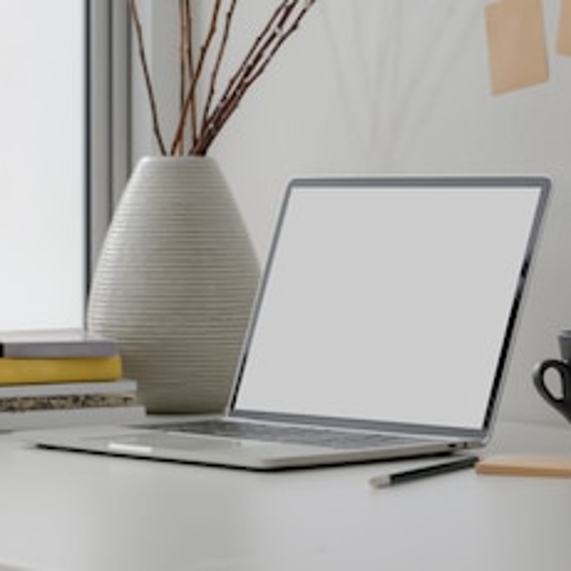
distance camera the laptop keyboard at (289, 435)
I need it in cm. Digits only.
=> 245
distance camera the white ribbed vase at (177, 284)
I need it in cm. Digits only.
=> 268
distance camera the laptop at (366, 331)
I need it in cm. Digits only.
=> 255
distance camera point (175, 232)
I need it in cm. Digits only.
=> 269
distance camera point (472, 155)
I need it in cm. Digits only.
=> 270
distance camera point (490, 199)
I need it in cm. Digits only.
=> 249
